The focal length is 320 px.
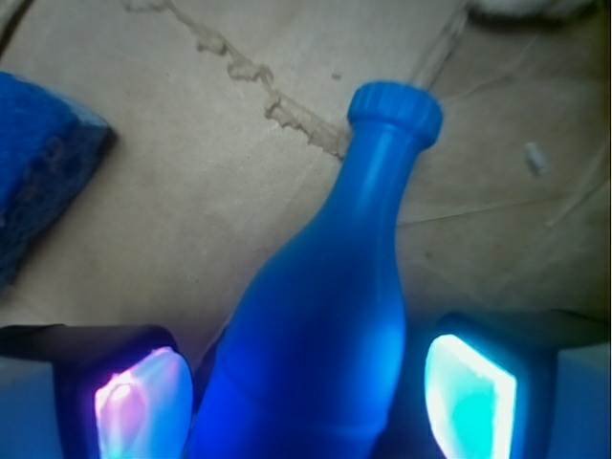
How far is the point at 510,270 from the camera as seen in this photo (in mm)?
79

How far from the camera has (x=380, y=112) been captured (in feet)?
0.208

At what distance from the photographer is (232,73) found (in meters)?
0.076

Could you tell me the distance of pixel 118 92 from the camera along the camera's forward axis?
78mm

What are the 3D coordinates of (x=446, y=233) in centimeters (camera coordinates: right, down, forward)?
(3.9, 0.0, 7.9)

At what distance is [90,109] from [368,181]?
7.3 cm

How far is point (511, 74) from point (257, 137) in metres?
0.062

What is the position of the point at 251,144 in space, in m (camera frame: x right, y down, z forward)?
(-0.010, -0.022, 0.078)

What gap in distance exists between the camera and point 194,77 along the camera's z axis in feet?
0.250

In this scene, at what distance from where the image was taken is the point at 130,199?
82 millimetres

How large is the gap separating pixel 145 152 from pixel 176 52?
26 mm

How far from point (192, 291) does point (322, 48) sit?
7.0 cm

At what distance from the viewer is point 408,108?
0.062m

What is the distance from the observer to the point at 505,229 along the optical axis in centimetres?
7.8

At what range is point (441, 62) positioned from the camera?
7.2cm

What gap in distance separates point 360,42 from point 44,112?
0.071 m

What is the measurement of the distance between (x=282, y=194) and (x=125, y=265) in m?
0.047

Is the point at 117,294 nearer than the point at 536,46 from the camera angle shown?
No

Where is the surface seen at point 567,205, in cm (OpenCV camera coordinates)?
(6.9, -0.7, 7.3)
